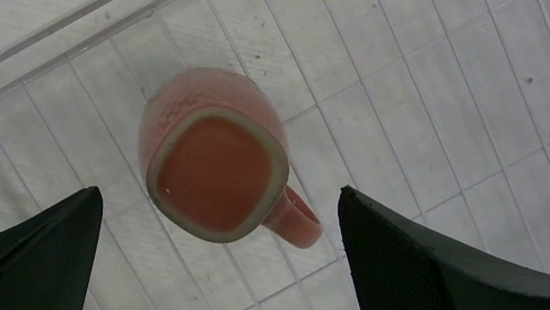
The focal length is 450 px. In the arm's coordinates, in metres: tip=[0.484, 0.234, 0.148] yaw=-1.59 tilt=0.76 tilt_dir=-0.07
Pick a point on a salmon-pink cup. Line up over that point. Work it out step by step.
Salmon-pink cup: at (217, 157)
Where the gripper would land: (216, 182)
Error right in the image ≈ 0.001 m
Error up in the image ≈ 0.009 m
Image right, in the arm's axes = (cos(yaw), sin(yaw)) = (cos(-1.59), sin(-1.59)) = (-0.019, -1.000)
Image up, in the arm's axes = (-sin(yaw), cos(yaw)) = (1.000, -0.019)
Move = error right × image right + error up × image up = 0.001 × (-0.019, -1.000) + 0.009 × (1.000, -0.019) = (0.009, -0.001) m
New position = tip + move = (0.484, 0.234) + (0.009, -0.001) = (0.493, 0.233) m
Length of the move = √(0.009² + (-0.001)²) = 0.009 m
Lined up before moving (within 0.02 m)? 0.009 < 0.02, so yes
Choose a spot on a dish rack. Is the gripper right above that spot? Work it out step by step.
Dish rack: at (437, 20)
Where the gripper would land: (216, 182)
Error right in the image ≈ 0.144 m
Error up in the image ≈ 0.071 m
Image right, in the arm's axes = (cos(yaw), sin(yaw)) = (cos(-1.59), sin(-1.59)) = (-0.019, -1.000)
Image up, in the arm's axes = (-sin(yaw), cos(yaw)) = (1.000, -0.019)
Move = error right × image right + error up × image up = 0.144 × (-0.019, -1.000) + 0.071 × (1.000, -0.019) = (0.068, -0.145) m
New position = tip + move = (0.484, 0.234) + (0.068, -0.145) = (0.552, 0.089) m
Length of the move = √(0.068² + (-0.145)²) = 0.160 m
Lined up (within 0.02 m)? 0.160 ≥ 0.02, so no
